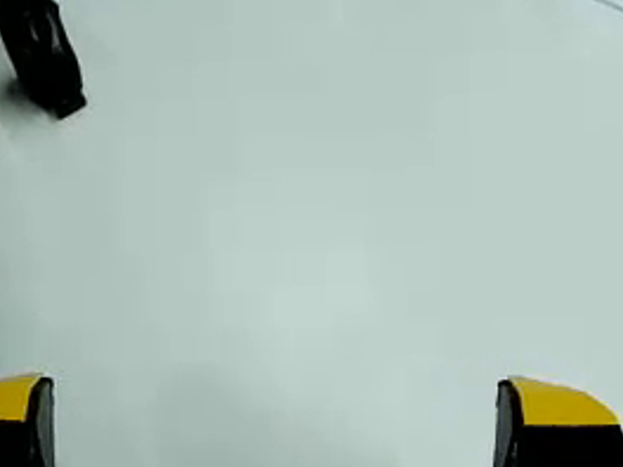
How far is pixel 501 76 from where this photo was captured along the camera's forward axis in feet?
1.06

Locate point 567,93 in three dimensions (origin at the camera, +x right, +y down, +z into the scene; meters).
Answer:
(0.183, -0.090, 0.310)

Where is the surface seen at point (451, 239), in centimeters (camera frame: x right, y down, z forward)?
(7.0, 0.5, 24.5)

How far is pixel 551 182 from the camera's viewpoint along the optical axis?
26.2 cm

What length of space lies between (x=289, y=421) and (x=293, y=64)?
242mm

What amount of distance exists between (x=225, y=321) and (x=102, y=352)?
59mm

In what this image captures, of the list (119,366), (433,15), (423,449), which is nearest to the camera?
(423,449)

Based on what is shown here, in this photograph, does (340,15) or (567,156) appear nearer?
(567,156)

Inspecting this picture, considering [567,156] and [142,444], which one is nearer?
[142,444]

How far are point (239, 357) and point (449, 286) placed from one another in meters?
0.10

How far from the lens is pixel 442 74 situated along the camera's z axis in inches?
12.84

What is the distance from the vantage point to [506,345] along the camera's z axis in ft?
0.68

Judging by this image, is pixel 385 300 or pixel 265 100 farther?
pixel 265 100

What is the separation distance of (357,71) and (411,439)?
9.50 inches

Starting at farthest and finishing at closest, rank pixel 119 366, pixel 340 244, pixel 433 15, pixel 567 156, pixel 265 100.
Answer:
pixel 433 15, pixel 265 100, pixel 567 156, pixel 340 244, pixel 119 366

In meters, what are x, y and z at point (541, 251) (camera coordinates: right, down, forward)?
(0.117, 0.013, 0.237)

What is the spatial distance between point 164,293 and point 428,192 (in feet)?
0.48

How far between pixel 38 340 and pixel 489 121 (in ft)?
0.93

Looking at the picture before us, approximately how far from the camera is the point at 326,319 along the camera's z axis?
8.69 inches

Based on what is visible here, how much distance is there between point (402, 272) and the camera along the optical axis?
0.769 ft

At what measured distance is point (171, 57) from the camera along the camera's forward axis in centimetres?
35.0

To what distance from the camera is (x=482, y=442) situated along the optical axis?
18.3cm

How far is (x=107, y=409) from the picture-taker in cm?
19.4
